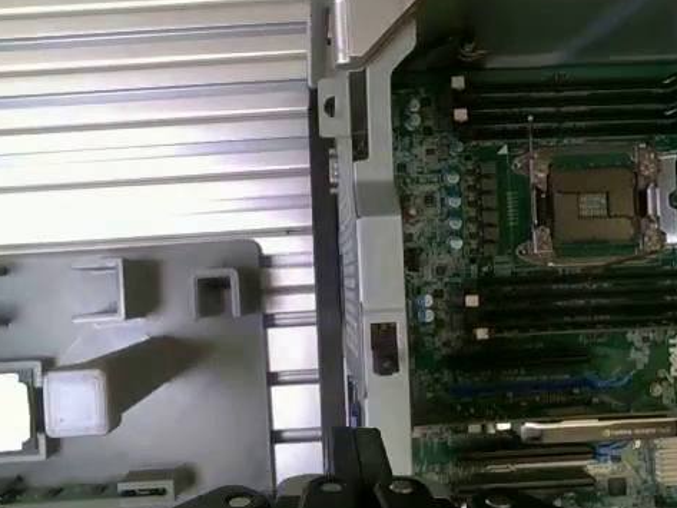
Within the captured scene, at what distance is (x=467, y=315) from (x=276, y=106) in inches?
7.33

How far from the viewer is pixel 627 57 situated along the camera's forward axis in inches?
14.66

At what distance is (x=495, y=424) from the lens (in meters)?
0.298

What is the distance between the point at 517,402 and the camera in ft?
1.176

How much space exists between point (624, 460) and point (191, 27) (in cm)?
40.6

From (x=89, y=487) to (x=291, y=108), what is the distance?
0.930ft

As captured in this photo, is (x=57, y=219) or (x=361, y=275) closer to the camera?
(x=361, y=275)

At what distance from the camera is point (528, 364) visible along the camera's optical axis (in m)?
0.365

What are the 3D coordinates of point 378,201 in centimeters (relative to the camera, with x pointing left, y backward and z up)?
(-1.5, -21.9, 2.0)

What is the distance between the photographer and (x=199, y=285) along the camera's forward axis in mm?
336

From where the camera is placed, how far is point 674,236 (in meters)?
0.370

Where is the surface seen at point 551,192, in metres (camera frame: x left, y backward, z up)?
(-0.137, -0.369, 0.039)

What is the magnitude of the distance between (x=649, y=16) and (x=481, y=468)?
0.920 feet

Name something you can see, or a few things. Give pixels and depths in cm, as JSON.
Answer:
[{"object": "socket", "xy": [591, 203], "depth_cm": 37.1}, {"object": "grey plate", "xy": [212, 408], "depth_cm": 36.5}, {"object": "post", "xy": [82, 404], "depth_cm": 22.6}, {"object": "board", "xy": [570, 351], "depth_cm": 36.7}]

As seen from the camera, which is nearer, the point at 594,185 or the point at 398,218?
the point at 398,218

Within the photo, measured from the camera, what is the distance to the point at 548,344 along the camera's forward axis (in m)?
0.367

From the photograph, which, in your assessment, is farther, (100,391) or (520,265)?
(520,265)

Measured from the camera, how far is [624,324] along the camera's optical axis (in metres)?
0.366
